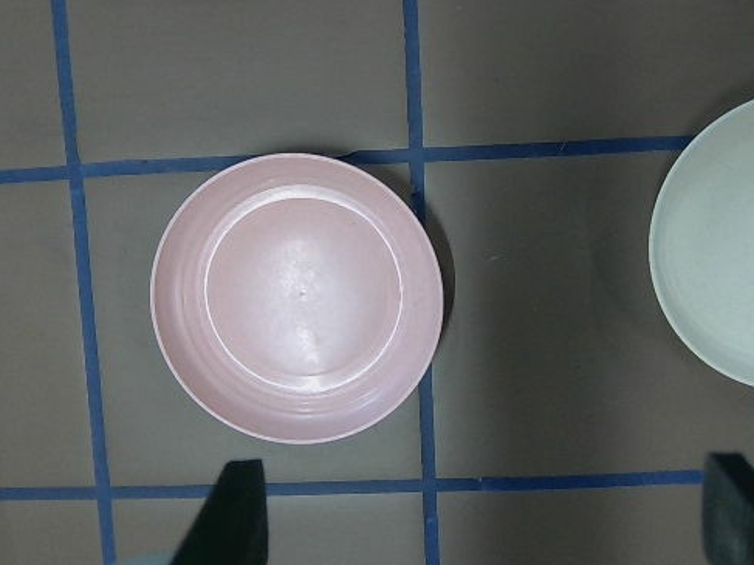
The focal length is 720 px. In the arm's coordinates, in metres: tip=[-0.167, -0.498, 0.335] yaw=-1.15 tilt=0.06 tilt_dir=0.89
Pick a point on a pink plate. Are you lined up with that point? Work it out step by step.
Pink plate: pixel (298, 290)
Spot straight below the gripper: (459, 266)
Gap right in the picture ≈ -0.116 m
Gap up in the picture ≈ -0.016 m
Picture right, in the arm's axes = (cos(yaw), sin(yaw)) = (cos(-1.15), sin(-1.15)) = (0.408, -0.913)
Picture up, in the arm's axes = (-sin(yaw), cos(yaw)) = (0.913, 0.408)
Move = gap right · picture right + gap up · picture up = -0.116 · (0.408, -0.913) + (-0.016) · (0.913, 0.408) = (-0.062, 0.099) m
Goal = tip + move = (-0.167, -0.498) + (-0.062, 0.099) = (-0.229, -0.399) m
Distance to move = √((-0.062)² + 0.099²) = 0.117 m
Lined up (within 0.02 m)? 0.117 ≥ 0.02, so no
